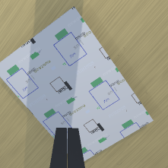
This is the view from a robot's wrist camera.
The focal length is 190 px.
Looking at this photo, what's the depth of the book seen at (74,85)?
~23.9cm

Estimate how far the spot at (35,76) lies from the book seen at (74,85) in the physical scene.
~4.9cm

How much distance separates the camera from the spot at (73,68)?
~23.0cm

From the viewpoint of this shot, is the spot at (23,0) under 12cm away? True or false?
false

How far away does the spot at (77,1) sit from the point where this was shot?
~21.4cm

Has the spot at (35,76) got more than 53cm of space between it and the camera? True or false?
false

